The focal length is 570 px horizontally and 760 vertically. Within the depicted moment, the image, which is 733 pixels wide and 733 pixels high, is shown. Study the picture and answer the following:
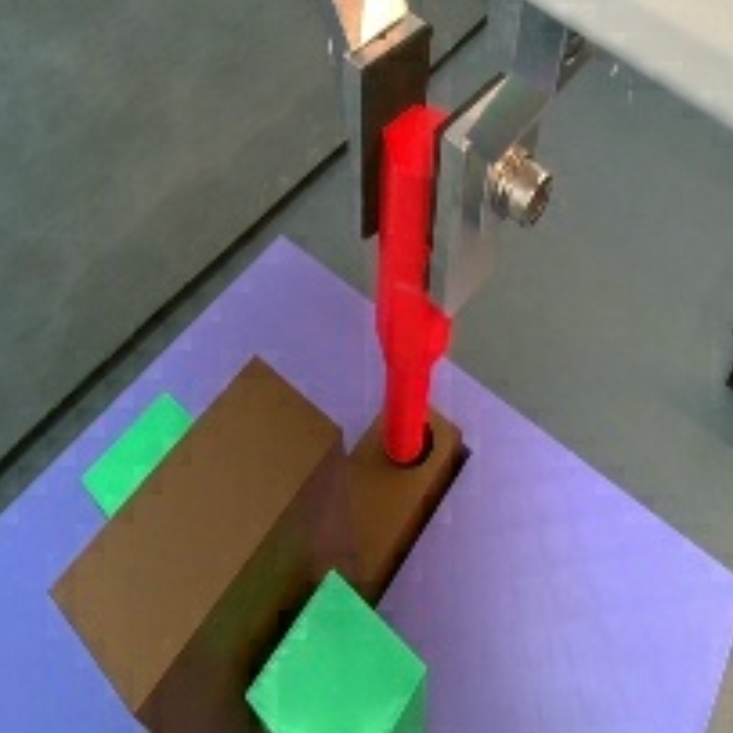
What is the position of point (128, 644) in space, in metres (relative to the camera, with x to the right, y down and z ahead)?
(-0.046, 0.041, 0.112)

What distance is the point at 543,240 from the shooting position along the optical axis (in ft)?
1.173

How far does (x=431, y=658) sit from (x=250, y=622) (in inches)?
3.05

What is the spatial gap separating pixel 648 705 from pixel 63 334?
303 millimetres

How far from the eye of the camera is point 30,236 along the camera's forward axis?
306 millimetres

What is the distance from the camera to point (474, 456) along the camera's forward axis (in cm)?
21.9

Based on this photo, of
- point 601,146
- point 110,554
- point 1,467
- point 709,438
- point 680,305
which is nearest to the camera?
point 110,554

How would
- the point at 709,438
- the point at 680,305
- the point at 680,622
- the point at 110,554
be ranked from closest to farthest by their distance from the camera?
the point at 110,554
the point at 680,622
the point at 709,438
the point at 680,305

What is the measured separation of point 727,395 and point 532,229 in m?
0.135

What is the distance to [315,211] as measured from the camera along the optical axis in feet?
1.268

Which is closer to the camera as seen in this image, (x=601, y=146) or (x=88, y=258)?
(x=88, y=258)

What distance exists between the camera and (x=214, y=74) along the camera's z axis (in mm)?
361

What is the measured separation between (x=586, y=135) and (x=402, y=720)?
37.3cm

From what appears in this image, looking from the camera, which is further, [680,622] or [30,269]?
[30,269]

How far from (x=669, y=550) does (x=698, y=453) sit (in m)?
0.100

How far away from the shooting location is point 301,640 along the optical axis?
0.442ft

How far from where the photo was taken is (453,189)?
11.3 centimetres

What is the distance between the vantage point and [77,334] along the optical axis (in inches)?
12.42

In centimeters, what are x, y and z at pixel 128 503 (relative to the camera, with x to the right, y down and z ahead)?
(-5.2, 2.3, 12.6)

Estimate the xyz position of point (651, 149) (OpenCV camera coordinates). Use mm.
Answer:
(205, -117, 396)

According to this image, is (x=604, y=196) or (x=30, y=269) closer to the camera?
(x=30, y=269)

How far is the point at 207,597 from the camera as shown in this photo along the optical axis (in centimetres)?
11.5

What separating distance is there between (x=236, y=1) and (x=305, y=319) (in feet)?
0.676
